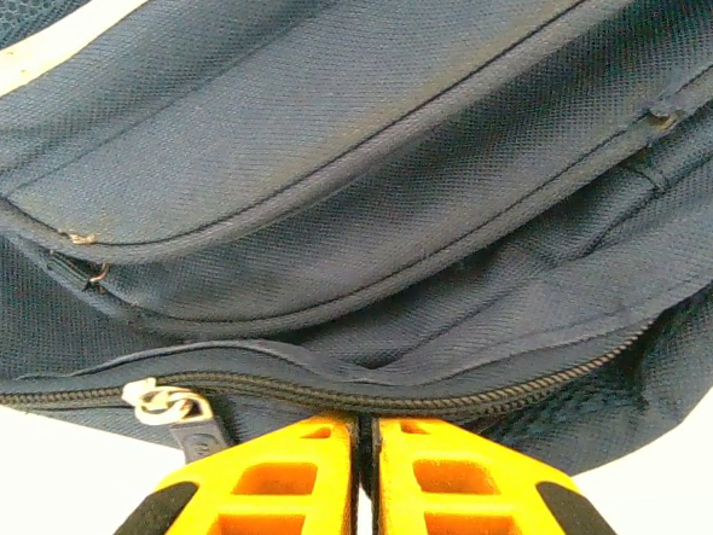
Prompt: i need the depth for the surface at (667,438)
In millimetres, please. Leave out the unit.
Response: 158

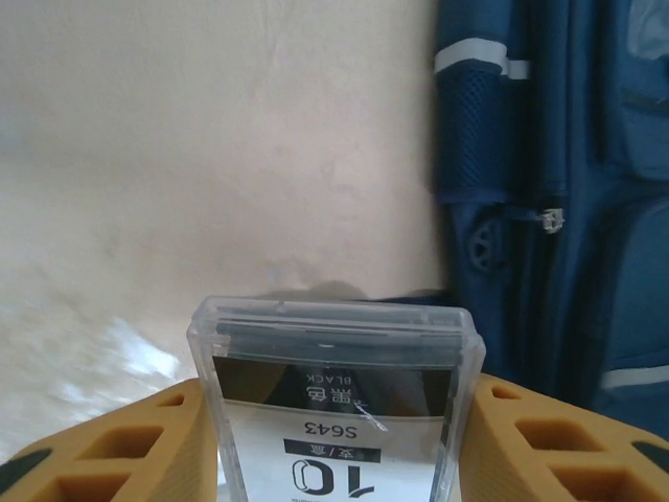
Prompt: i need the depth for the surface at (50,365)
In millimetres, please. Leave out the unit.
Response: 161

